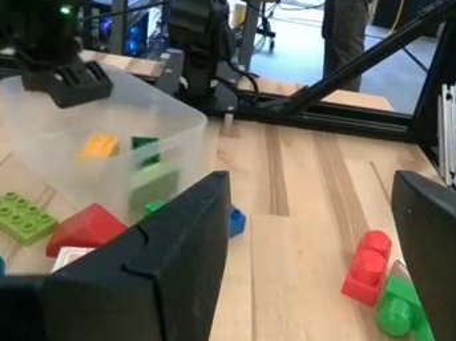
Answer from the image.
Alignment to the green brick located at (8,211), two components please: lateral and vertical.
Left: 25.4 centimetres, then down: 15.6 centimetres.

